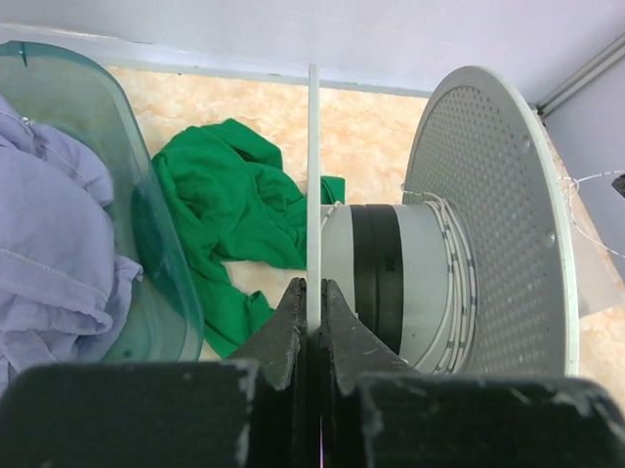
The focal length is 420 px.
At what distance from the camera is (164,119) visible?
0.522m

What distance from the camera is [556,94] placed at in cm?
89.2

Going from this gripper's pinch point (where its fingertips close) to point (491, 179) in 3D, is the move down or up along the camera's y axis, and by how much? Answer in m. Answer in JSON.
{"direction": "up", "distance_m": 0.038}

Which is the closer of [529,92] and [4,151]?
[4,151]

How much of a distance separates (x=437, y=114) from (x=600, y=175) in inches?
33.24

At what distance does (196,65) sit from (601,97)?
78.2 centimetres

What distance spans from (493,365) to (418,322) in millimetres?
30

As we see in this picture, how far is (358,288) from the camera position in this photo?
155 mm

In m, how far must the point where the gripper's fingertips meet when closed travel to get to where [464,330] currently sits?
0.057

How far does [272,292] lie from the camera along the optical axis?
1.584ft

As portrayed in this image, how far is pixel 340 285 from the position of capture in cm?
15.5

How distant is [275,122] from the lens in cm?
58.9

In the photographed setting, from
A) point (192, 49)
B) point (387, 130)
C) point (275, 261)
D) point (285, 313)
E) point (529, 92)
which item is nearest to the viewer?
point (285, 313)

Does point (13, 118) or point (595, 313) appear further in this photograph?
point (595, 313)

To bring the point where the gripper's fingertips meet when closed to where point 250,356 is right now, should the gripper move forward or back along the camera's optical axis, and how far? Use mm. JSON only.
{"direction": "back", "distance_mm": 68}

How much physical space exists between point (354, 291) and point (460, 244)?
44 millimetres

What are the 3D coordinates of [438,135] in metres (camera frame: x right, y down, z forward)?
(0.056, -0.044, 0.187)

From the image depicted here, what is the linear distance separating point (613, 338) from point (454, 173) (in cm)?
69.2

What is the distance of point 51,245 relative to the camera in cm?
35.0

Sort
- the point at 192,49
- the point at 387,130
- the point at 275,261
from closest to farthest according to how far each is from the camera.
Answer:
the point at 275,261
the point at 192,49
the point at 387,130

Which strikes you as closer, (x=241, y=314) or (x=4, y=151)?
(x=4, y=151)

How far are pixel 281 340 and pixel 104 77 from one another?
42.4cm

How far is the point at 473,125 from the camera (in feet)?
0.506

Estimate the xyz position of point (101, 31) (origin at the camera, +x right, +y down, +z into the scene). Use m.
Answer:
(-0.264, -0.253, 0.523)

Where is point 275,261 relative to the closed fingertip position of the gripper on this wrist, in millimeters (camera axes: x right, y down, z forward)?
(-42, 12, 321)

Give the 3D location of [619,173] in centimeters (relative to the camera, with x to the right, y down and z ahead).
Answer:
(60.2, -12.0, 81.5)

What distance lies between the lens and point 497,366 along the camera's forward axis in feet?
0.447
